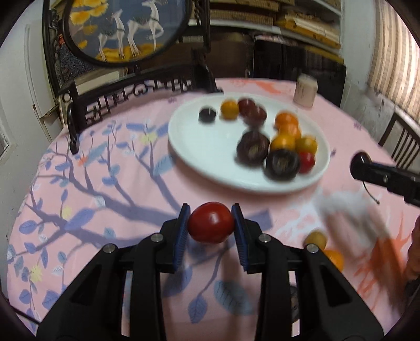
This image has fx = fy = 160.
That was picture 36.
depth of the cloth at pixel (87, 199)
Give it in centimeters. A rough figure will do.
17

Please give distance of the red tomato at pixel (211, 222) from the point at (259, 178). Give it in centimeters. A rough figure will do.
12

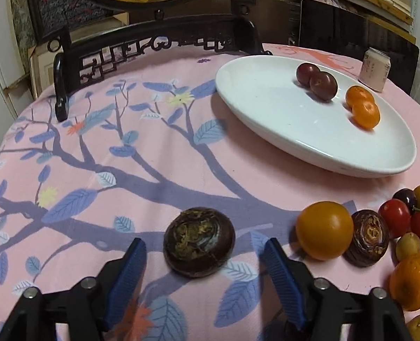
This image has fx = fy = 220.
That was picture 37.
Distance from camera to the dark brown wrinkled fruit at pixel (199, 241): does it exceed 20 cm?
no

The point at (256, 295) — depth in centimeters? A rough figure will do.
10

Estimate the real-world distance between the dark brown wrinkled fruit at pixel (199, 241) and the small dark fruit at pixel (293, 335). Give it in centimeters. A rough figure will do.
8

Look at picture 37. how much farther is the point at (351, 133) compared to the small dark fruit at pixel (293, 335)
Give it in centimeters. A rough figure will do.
12

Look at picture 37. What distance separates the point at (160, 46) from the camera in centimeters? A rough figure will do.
33

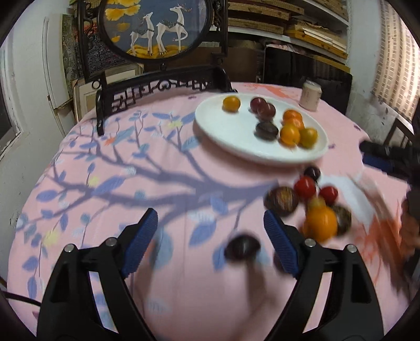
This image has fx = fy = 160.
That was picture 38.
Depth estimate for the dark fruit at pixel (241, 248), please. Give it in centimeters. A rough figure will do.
12

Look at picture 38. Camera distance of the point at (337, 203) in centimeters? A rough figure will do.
17

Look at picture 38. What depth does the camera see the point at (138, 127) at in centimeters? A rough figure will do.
31

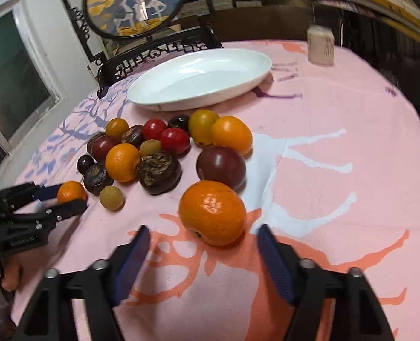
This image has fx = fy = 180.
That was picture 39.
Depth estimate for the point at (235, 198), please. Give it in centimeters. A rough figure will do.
11

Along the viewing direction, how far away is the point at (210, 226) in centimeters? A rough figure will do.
10

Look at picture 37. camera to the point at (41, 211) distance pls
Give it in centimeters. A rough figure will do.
14

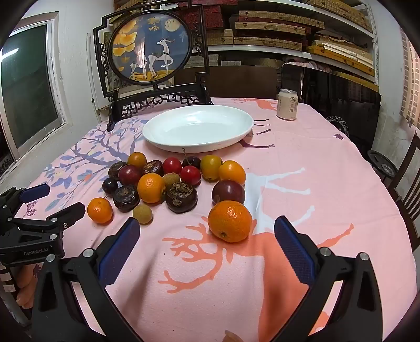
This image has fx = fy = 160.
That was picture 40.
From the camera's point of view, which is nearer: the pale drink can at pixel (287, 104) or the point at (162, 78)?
pale drink can at pixel (287, 104)

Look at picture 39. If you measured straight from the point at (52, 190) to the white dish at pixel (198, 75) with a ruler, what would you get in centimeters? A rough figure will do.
32

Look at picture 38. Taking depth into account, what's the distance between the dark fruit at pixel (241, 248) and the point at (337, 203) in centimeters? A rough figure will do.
16

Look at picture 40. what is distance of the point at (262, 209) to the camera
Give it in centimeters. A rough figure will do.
19

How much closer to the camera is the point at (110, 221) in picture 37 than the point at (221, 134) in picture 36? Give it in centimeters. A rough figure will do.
12

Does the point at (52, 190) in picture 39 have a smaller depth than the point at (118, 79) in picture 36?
yes

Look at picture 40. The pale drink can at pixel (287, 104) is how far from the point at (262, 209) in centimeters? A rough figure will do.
37

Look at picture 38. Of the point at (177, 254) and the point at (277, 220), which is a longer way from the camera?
point at (177, 254)

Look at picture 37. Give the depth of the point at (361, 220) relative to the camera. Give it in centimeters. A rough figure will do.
12

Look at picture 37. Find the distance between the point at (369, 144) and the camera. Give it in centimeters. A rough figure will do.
20

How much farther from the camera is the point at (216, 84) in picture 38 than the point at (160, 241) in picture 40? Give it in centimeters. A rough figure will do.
30

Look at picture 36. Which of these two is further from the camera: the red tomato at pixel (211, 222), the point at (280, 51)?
point at (280, 51)

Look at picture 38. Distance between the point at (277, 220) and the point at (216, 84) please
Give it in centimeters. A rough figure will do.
47

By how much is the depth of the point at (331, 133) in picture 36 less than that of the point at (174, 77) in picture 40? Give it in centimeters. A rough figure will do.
87

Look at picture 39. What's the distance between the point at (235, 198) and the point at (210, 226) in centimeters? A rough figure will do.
2

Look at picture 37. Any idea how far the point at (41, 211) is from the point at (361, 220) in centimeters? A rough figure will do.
25

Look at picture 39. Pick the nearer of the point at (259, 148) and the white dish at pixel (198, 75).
point at (259, 148)

